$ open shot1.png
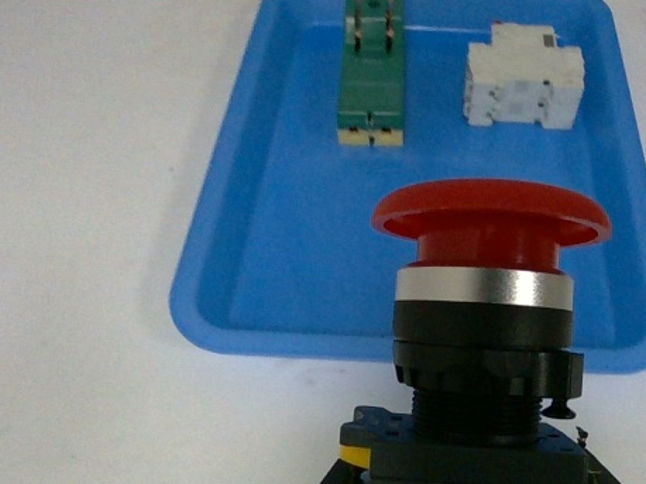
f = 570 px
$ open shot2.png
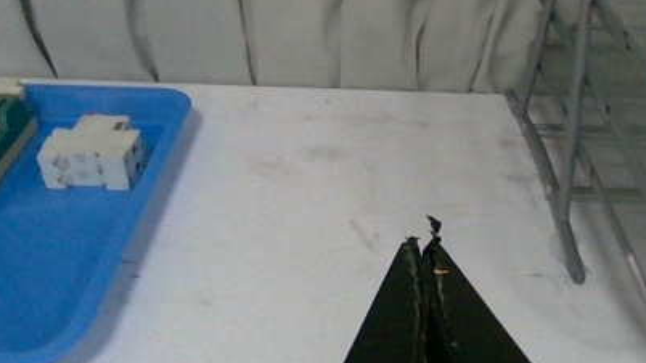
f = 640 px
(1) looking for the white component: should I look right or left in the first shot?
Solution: right
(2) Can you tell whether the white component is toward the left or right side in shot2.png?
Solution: left
